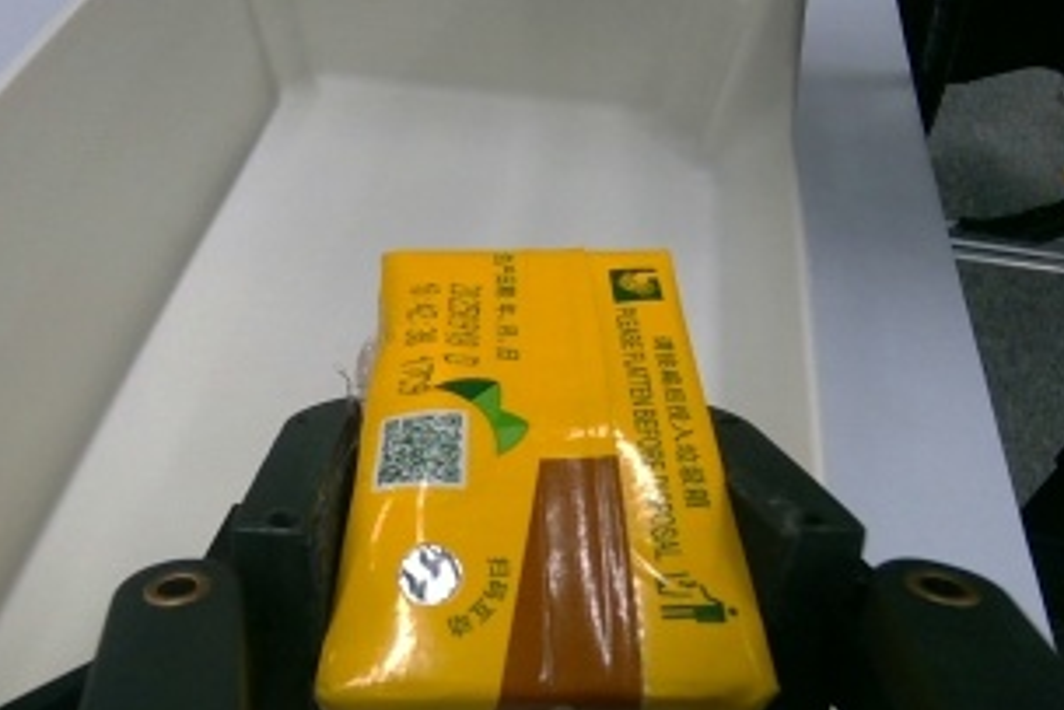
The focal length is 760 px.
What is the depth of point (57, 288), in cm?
19.8
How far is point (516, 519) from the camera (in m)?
0.080
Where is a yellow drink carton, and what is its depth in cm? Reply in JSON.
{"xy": [512, 694], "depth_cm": 6.9}
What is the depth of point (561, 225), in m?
0.262
